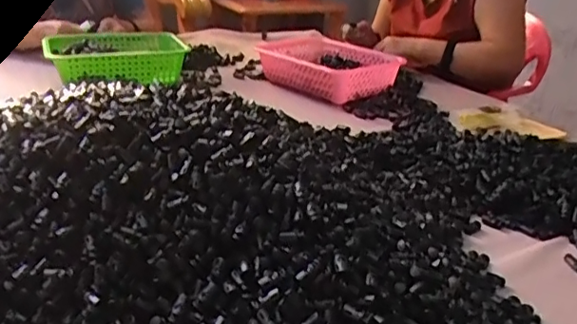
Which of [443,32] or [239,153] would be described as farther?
[443,32]

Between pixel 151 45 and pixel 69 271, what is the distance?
2.832 feet

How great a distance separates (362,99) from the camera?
1130mm

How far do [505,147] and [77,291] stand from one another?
653 mm

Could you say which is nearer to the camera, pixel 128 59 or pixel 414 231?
pixel 414 231

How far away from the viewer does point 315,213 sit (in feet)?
1.84

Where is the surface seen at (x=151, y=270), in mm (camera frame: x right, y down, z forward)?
(-134, 106, 545)

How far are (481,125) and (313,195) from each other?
630mm

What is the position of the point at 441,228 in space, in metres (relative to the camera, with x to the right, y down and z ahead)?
(0.196, 0.085, 0.711)

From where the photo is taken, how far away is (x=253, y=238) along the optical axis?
555 millimetres

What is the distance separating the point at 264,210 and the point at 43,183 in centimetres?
23.9

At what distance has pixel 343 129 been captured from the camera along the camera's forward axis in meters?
0.94

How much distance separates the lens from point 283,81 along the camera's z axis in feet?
4.02

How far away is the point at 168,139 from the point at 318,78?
53.8cm

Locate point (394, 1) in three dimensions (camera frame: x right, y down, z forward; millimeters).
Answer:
(286, -432, 1487)

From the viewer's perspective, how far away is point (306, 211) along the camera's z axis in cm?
56.4

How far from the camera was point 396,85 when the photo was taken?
1.18 metres

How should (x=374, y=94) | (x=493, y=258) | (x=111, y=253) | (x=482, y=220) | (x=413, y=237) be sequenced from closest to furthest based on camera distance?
(x=111, y=253) < (x=413, y=237) < (x=493, y=258) < (x=482, y=220) < (x=374, y=94)

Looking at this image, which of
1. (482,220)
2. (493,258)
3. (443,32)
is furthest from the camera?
(443,32)

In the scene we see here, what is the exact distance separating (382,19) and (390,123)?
0.57m

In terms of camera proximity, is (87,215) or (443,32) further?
(443,32)

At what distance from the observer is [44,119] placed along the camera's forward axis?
26.40 inches

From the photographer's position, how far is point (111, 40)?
4.271 feet
